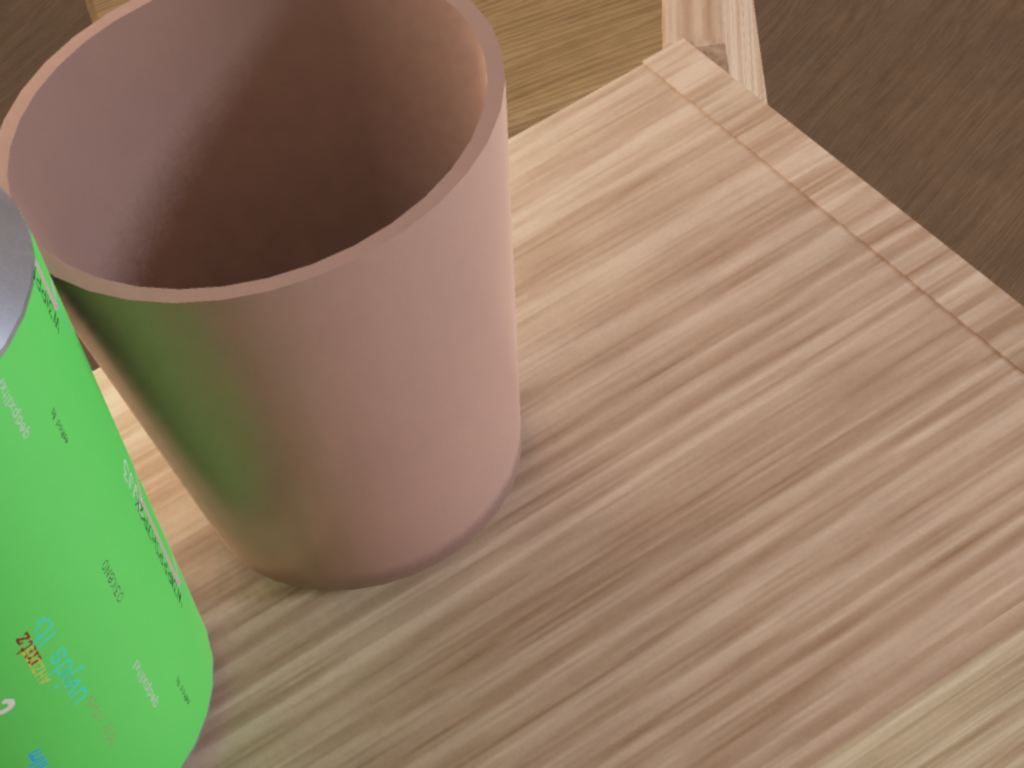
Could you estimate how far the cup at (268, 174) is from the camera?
I'd say 463 mm.
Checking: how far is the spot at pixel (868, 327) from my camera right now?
473 mm, roughly.
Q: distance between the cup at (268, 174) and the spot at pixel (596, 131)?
Somewhere around 93 mm.
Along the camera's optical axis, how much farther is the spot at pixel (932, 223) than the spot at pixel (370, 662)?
Roughly 1834 mm.
